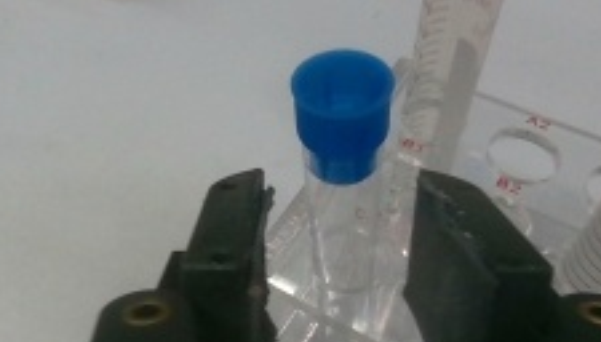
Taking depth into account, pixel column 434, row 62 and pixel column 273, row 140 are 117 mm apart.
In the comparison between the blue-capped tube at column 340, row 183 and pixel column 273, row 140, the closer to the camera is the blue-capped tube at column 340, row 183.
Behind pixel column 110, row 217, at a greater camera distance, sits pixel column 228, row 17, by 79 mm.
Pixel column 300, row 86 and the blue-capped tube at column 340, row 183 are 20 mm apart.
Comparing pixel column 300, row 86 and pixel column 273, row 172, the smaller distance from the camera belongs to pixel column 300, row 86.
Measured from the camera, pixel column 231, row 169 is 233 mm away.
